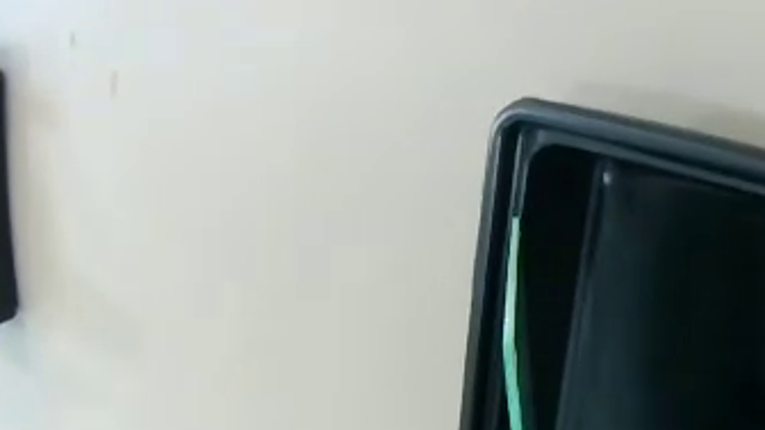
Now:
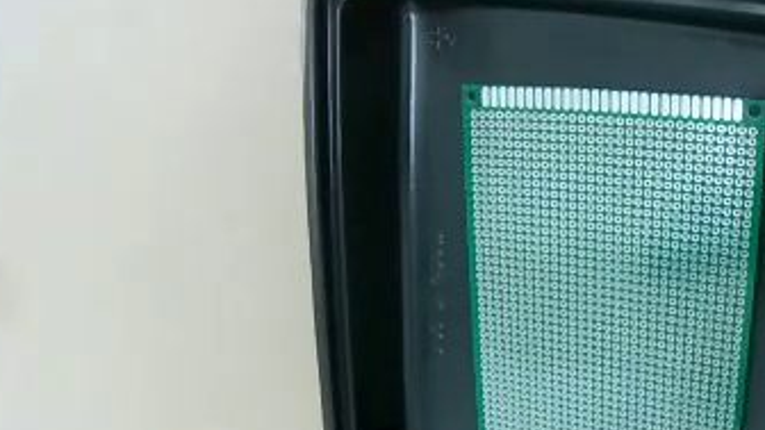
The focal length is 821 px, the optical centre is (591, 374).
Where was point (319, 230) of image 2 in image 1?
[473, 390]
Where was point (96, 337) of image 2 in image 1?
[222, 408]
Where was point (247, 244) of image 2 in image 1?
[392, 363]
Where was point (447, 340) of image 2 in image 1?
out of view
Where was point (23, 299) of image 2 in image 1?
[153, 348]
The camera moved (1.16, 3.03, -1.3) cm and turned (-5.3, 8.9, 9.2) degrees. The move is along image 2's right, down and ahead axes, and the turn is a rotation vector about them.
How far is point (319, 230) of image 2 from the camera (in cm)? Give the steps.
In image 1: (473, 390)
Lens distortion: too large to triangulate
Depth by eye ~ 20.2 cm
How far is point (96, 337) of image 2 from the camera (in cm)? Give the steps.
In image 1: (222, 408)
Lens distortion: too large to triangulate
Depth by eye ~ 30.9 cm
